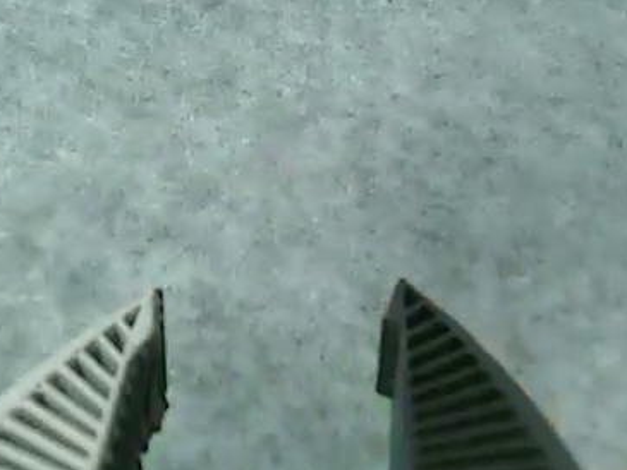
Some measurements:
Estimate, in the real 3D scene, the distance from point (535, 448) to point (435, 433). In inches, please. roughly 0.5 inches
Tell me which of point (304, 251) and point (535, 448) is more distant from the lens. That's point (304, 251).
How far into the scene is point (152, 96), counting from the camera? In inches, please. About 7.1 inches from the camera.
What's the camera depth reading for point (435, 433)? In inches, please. Estimated at 3.9 inches.
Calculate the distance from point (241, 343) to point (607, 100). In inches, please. Looks like 4.6 inches.
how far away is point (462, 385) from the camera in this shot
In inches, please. Estimated at 4.3 inches.
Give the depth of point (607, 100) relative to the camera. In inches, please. 8.3 inches from the camera.
